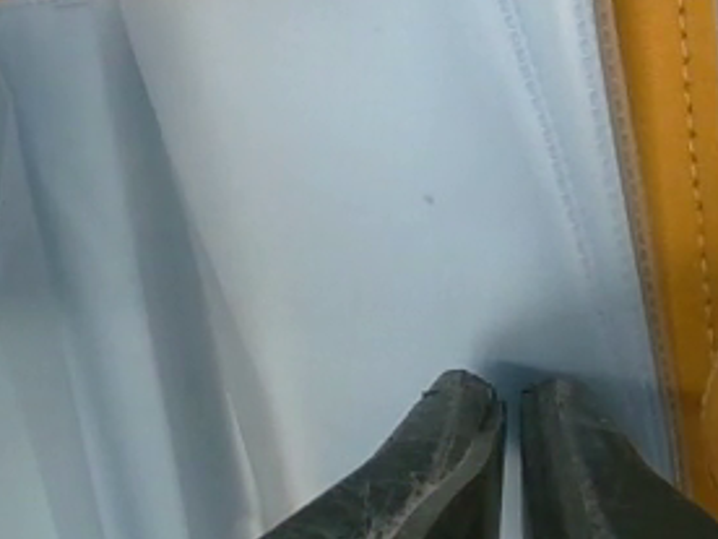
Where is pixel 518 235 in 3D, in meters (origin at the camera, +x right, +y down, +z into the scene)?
(0.022, -0.004, 0.147)

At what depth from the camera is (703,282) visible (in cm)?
13.7

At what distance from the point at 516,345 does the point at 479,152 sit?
26 mm

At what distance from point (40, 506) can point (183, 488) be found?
27 mm

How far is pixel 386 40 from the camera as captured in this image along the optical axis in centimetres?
15.1

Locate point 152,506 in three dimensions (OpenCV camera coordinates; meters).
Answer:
(-0.031, 0.037, 0.182)

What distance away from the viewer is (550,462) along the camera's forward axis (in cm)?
10.8

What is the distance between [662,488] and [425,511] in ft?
0.07

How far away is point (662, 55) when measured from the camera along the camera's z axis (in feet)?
0.44

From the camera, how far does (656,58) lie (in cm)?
13.6

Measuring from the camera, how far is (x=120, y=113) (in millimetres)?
172

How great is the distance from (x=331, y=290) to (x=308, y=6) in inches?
1.56

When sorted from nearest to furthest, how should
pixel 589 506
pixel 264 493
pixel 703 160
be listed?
pixel 589 506
pixel 703 160
pixel 264 493

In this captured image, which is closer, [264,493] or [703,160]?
[703,160]

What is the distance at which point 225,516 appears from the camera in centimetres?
17.9

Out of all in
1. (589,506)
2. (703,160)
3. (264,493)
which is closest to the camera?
(589,506)

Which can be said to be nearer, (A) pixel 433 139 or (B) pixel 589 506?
(B) pixel 589 506

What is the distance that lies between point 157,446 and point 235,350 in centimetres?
2.0

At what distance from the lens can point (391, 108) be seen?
6.02 inches

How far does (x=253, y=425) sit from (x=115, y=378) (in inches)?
0.89

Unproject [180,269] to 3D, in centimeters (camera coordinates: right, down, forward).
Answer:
(-2.6, 0.0, 17.3)

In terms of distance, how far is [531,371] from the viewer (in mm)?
151

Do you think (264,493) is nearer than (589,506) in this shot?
No
